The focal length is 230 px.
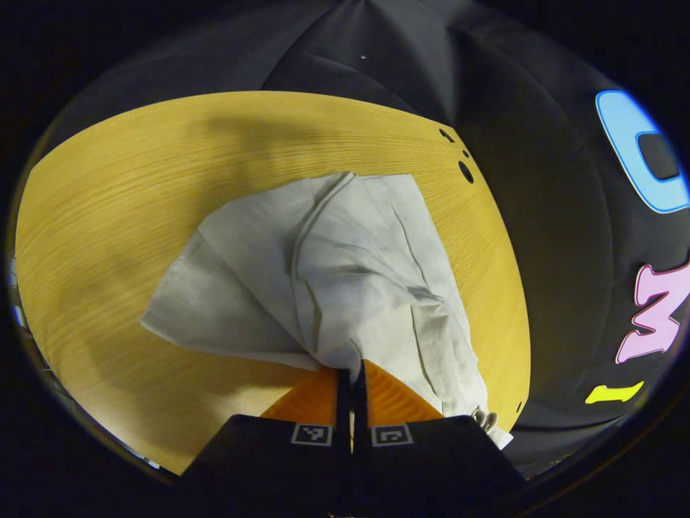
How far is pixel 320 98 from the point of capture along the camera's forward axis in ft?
0.698

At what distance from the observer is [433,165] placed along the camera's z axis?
30.6cm

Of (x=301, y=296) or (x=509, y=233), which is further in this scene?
(x=509, y=233)

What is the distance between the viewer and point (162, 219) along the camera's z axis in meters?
0.104

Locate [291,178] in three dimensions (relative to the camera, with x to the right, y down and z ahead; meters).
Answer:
(-0.041, -0.070, 0.162)

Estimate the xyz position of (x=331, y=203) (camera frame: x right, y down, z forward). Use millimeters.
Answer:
(-10, -44, 158)

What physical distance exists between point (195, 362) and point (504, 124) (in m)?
0.608

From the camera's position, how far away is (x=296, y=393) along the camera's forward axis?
0.301 feet

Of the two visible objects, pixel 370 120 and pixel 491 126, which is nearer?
pixel 370 120

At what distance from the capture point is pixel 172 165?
0.111 m

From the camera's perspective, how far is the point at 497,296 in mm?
332

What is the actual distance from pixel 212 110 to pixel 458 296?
324mm

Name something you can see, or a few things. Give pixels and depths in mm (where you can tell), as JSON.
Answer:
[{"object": "trousers", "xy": [339, 267], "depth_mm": 142}, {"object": "worktop", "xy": [108, 216]}]

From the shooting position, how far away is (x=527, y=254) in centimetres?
42.0

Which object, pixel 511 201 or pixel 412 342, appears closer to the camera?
pixel 412 342

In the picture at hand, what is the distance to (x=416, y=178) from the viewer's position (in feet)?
0.862

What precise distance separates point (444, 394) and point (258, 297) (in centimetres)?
19.2

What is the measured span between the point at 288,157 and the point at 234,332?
0.495 ft
